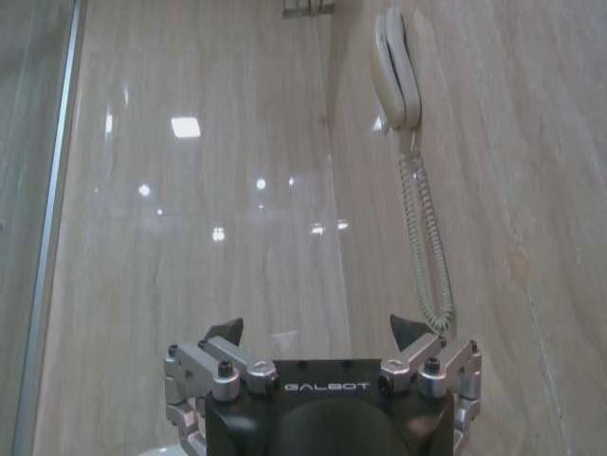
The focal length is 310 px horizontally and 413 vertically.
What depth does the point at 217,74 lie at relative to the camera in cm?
95.5

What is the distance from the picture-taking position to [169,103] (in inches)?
36.27

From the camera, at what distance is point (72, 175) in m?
0.860

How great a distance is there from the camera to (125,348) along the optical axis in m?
0.755

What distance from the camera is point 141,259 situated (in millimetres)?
810

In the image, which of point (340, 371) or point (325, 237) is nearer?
point (340, 371)

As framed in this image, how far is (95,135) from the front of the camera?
879 millimetres

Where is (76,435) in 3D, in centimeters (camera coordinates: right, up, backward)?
(-53.2, -34.4, -70.4)

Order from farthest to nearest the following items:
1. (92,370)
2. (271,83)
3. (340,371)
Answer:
(271,83), (92,370), (340,371)

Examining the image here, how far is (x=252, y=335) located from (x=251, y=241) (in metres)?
0.190

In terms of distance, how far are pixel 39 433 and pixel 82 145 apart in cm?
56.4

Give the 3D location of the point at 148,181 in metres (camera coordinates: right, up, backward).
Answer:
(-0.447, 0.119, -0.864)

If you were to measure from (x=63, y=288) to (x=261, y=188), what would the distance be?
1.796 ft

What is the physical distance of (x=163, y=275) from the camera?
80.5cm

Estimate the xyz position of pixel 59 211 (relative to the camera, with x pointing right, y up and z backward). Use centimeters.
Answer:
(-68.0, 5.5, -83.4)

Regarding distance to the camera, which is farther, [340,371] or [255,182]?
[255,182]

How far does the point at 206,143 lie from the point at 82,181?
350 mm

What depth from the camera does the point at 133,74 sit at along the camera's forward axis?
930 millimetres

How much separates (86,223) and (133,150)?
0.642 ft

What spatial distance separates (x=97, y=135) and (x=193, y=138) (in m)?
0.274

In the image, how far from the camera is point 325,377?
121mm

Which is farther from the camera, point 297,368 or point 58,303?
point 58,303

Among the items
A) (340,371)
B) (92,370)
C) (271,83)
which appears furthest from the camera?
(271,83)
